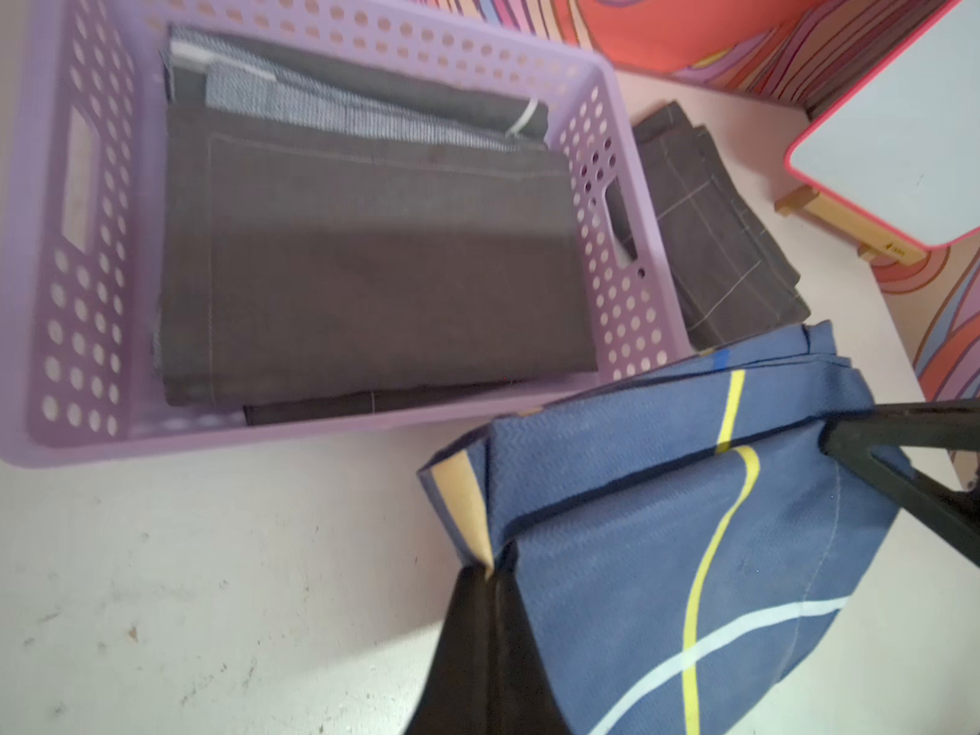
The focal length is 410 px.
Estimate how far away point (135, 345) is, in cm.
22.6
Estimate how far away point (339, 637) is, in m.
0.232
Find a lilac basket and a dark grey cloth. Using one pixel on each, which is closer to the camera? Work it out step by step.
Lilac basket: pixel (75, 404), depth ≈ 17.3 cm
Dark grey cloth: pixel (365, 264), depth ≈ 25.5 cm
Compare the depths: 17.3 < 25.5
Closer: lilac basket
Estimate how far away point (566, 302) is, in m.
0.317
